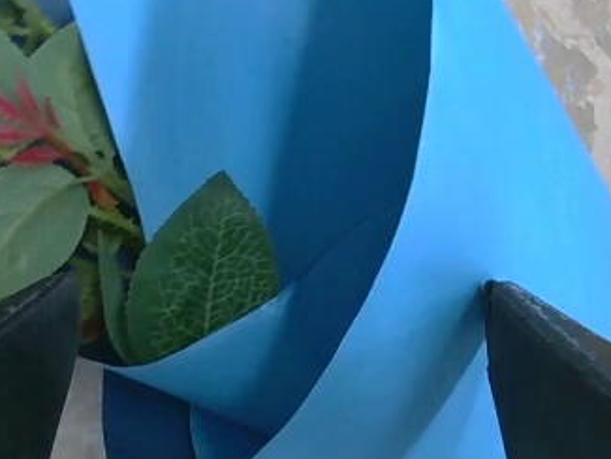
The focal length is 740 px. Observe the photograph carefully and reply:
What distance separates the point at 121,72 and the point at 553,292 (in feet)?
0.41

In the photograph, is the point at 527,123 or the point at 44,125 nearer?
the point at 527,123

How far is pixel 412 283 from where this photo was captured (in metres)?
0.14

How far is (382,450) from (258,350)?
3.5 cm

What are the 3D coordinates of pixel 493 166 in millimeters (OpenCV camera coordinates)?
(38, -13, 148)

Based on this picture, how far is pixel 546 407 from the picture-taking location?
0.11 meters

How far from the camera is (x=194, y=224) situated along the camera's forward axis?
16.5 cm

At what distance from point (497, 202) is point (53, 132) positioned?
116 millimetres

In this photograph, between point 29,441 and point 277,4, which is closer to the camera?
point 29,441

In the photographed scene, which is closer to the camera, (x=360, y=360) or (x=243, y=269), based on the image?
(x=360, y=360)

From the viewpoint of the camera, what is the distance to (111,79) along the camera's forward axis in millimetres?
199

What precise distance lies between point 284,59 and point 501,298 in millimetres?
99

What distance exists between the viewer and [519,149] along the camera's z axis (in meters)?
0.16

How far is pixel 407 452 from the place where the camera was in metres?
0.16

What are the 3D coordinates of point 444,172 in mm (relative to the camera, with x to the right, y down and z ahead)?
(26, -11, 136)

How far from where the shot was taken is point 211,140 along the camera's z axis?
20.0 cm

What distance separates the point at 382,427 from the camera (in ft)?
0.49

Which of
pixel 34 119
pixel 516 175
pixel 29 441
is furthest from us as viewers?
pixel 34 119

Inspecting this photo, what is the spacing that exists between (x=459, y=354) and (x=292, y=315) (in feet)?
0.13

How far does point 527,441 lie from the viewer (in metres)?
0.12

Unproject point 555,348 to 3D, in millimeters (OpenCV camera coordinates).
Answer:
(36, 17, 107)

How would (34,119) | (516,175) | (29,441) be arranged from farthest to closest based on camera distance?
1. (34,119)
2. (516,175)
3. (29,441)

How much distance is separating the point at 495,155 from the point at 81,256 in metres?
0.11
